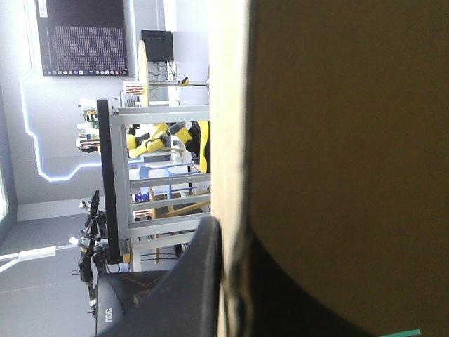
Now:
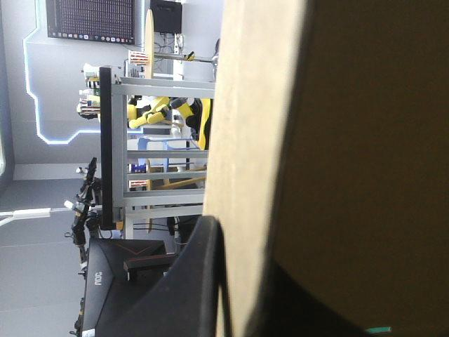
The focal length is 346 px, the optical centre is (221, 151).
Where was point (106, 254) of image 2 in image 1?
[116, 289]
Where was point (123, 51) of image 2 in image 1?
[118, 83]
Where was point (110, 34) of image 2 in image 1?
[104, 67]
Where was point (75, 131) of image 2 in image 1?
[76, 166]
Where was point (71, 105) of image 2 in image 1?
[71, 140]
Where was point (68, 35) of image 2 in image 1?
[63, 72]
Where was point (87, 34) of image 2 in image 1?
[81, 69]
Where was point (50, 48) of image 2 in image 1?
[46, 87]
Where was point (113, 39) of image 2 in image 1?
[107, 72]
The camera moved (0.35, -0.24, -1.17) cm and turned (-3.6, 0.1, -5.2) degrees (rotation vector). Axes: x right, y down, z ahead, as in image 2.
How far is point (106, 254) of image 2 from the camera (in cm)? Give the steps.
Match in image 1: (116, 289)
Lens distortion: small
Without the rotation = (116, 289) rotated by (3.6, -0.1, 5.2) degrees = (107, 255)
Shift in x = 107 − 106 = 1 px, too small to triangulate
Depth by eye ≈ 225.6 cm
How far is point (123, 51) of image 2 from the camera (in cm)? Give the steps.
Match in image 1: (118, 83)
Lens distortion: small
Without the rotation = (118, 83) rotated by (3.6, -0.1, 5.2) degrees = (123, 51)
Shift in x = 123 − 123 = 0 px, too small to triangulate
Depth by eye ≈ 493.0 cm
